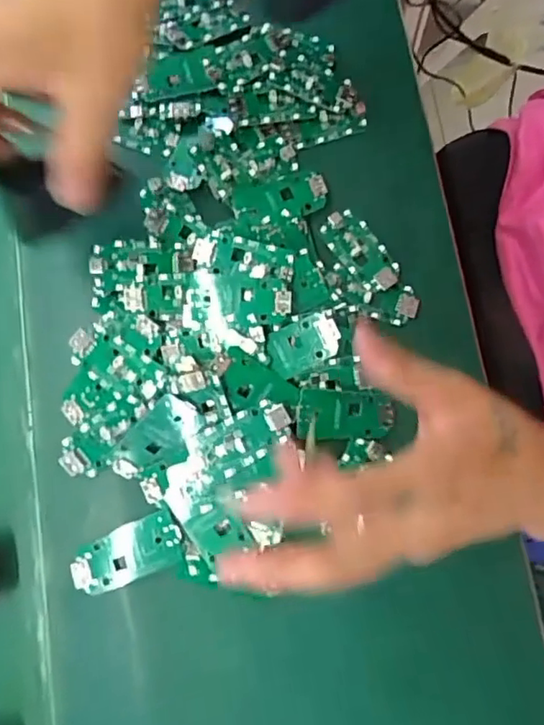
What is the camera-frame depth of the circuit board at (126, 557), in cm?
34.7
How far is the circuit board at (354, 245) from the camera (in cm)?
39.6
